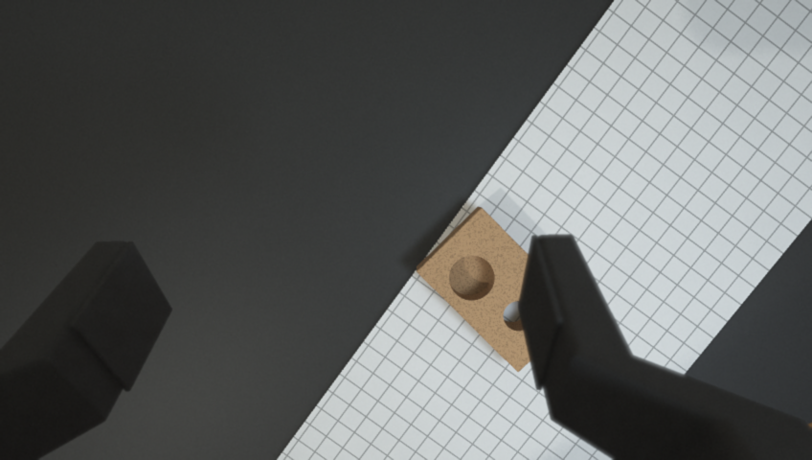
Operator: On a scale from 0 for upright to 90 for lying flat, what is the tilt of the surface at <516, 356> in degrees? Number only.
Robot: 90
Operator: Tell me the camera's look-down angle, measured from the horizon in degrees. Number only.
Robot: 85
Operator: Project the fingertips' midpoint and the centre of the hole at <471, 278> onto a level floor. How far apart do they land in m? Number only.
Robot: 0.07
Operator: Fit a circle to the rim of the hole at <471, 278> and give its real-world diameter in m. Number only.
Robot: 0.03
